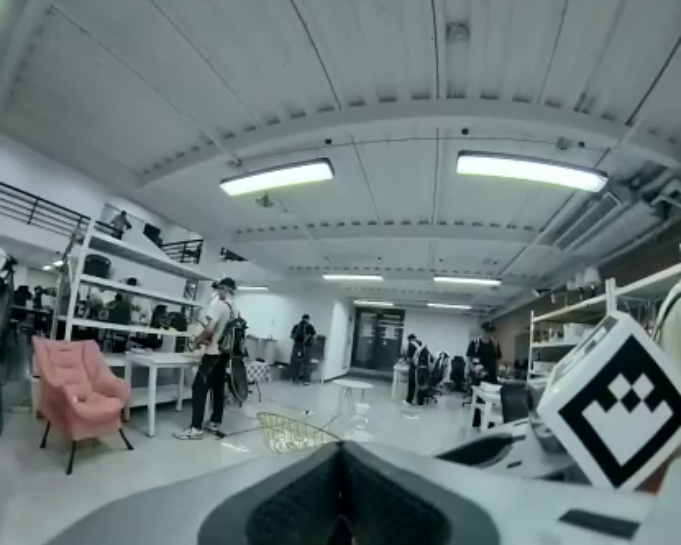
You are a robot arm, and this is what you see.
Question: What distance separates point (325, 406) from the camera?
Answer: about 3619 millimeters

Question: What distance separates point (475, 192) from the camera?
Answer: about 2574 millimeters

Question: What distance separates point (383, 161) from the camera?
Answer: about 2401 millimeters

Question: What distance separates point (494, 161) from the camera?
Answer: about 1627 millimeters

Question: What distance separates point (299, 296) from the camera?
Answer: about 5131 millimeters

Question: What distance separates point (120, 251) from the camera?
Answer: about 2278 millimeters

